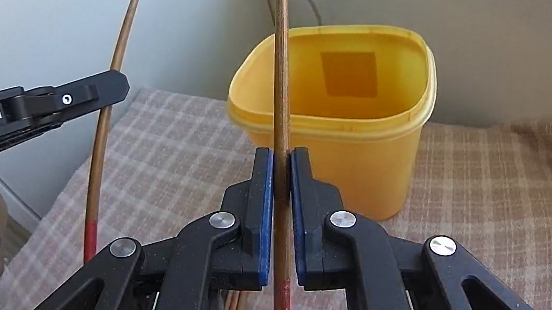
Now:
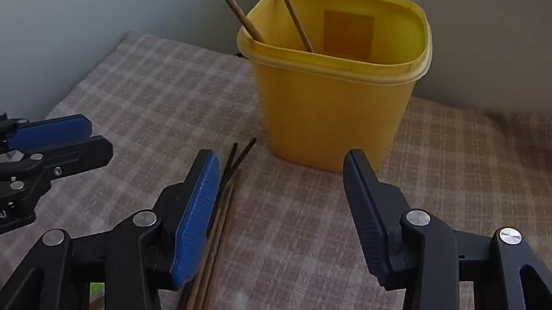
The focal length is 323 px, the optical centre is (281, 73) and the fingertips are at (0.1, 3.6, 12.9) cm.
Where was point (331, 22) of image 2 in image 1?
[331, 64]
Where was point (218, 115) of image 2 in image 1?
[232, 170]
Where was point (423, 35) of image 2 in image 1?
[425, 66]
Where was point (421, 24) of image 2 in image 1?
[423, 54]
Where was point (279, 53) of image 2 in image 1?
[269, 118]
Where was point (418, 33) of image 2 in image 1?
[421, 65]
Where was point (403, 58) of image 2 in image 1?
[407, 97]
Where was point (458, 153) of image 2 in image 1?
[484, 180]
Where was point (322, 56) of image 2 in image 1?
[311, 118]
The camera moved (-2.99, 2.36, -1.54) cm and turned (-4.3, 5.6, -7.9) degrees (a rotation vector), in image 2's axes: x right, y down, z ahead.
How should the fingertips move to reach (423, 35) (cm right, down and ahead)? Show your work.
Match in image 1: (425, 66)
Lens distortion: noticeable, but triangulation still works here
Without the rotation = (425, 66) rotated by (4.3, -5.6, 7.9) degrees = (390, 60)
Disparity in x = 390 - 423 = -33 px
Pixels from centre = 390 - 281 = 109 px
Depth = (focal length * move right - pixels from centre * move ahead) / disparity = (323 * (-2.99) - 109 * (-1.54)) / (-33) = (-965.77 - (-167.86)) / (-33) = -797.91 / (-33) = 24.2 cm
Right of the camera ~ 11.4 cm
Down from the camera ~ -3.1 cm
From the fingertips = (right, down, depth) - fingertips = (11.4, -3.1, 24.2) - (0.1, 3.6, 12.9) = (11.3, -6.7, 11.3) cm
Between the fingers? no
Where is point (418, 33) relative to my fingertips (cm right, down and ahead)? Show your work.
Match in image 1: (421, 65)
Lens distortion: small
Without the rotation = (421, 65) rotated by (4.3, -5.6, 7.9) degrees = (387, 58)
Disparity in x = 387 - 418 = -31 px
Pixels from centre = 387 - 281 = 106 px
Depth = (focal length * move right - pixels from centre * move ahead) / disparity = (323 * (-2.99) - 106 * (-1.54)) / (-31) = (-965.77 - (-163.24)) / (-31) = -802.53 / (-31) = 25.9 cm
Right of the camera ~ 11.8 cm
Down from the camera ~ -3.4 cm
From the fingertips = (right, down, depth) - fingertips = (11.8, -3.4, 25.9) - (0.1, 3.6, 12.9) = (11.7, -7.0, 13.0) cm
Between the fingers? no
